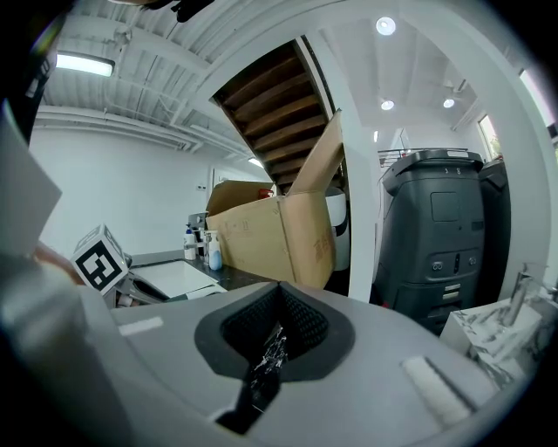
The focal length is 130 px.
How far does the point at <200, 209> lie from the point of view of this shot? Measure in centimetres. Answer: around 252.5 cm
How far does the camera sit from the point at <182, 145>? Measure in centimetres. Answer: around 201.6 cm
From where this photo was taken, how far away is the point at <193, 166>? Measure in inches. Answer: around 93.2 in
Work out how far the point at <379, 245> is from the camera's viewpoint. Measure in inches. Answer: around 32.8 in
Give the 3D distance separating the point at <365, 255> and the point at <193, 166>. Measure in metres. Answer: around 3.111 m
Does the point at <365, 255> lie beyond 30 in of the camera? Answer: no
